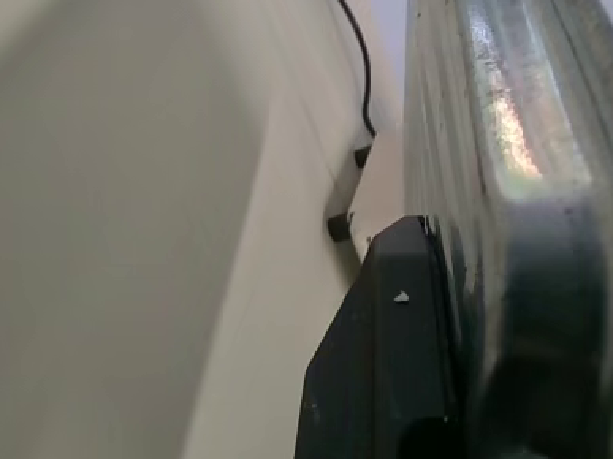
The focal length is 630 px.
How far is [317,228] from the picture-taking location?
386 millimetres

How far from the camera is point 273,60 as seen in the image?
0.371m

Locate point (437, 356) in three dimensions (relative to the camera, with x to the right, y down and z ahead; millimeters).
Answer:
(14, 14, 67)

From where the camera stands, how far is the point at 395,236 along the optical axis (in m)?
0.092

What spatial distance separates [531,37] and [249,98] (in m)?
0.271

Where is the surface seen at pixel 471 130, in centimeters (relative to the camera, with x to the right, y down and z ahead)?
(1.7, -1.0, 6.1)

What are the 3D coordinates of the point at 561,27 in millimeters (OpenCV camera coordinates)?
(26, -21, 61)

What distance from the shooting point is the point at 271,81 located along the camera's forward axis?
14.14 inches

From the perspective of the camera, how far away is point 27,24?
0.178m

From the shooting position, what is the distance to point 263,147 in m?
0.327

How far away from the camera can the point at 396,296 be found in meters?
0.074

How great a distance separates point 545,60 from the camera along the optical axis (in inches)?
2.33

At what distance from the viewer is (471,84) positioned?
0.062 metres
